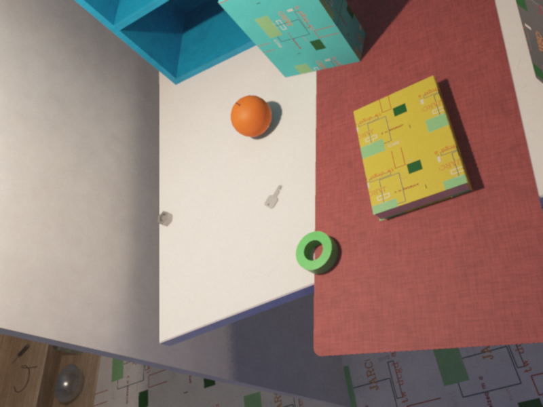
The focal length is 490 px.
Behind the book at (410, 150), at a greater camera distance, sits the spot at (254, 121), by 0.174m.
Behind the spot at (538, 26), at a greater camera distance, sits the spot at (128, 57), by 0.697m.
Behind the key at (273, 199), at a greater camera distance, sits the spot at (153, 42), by 0.266m.
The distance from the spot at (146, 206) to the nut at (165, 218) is 0.129m.
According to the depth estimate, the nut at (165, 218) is 0.942m from the camera.
